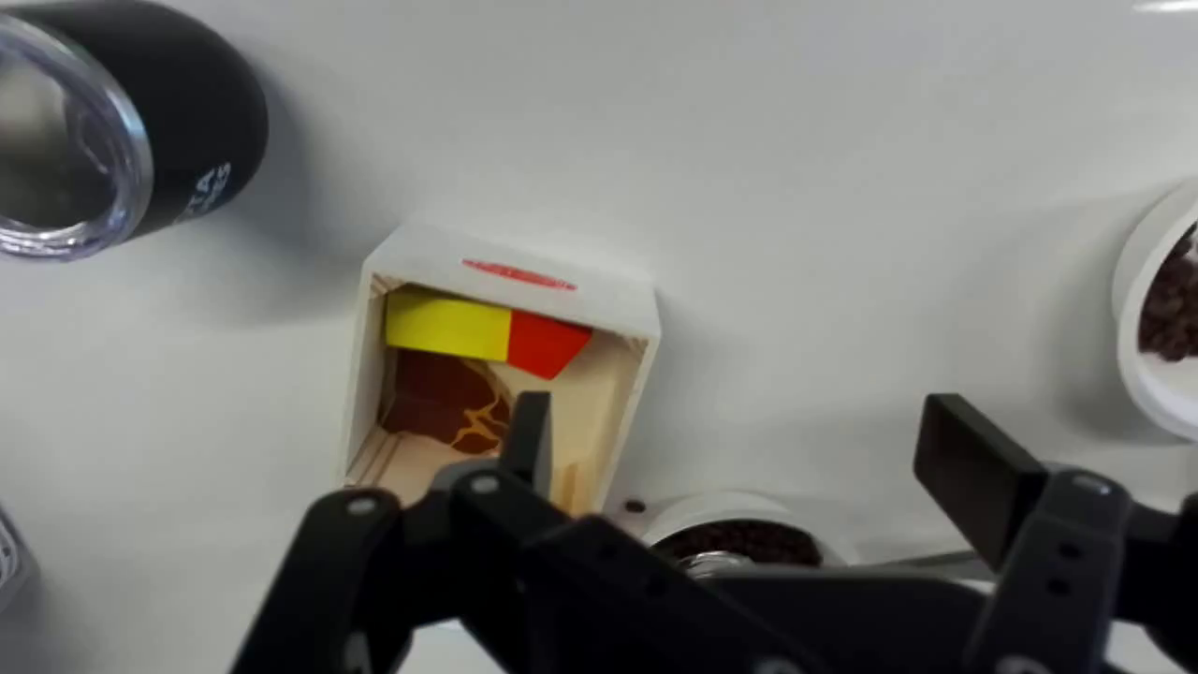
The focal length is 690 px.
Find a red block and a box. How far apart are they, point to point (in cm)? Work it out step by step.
Red block: at (547, 340), depth ≈ 33.7 cm
Box: at (443, 260), depth ≈ 30.7 cm
Offset in the image plane ≈ 5.7 cm
Depth offset = 33.7 - 30.7 = 3.0 cm
Distance = √(offset in the image plane² + depth offset²) = √(5.7² + 3.0²) = 6.4 cm
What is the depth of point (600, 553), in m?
0.091
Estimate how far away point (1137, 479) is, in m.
0.408
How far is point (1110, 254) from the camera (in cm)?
34.7
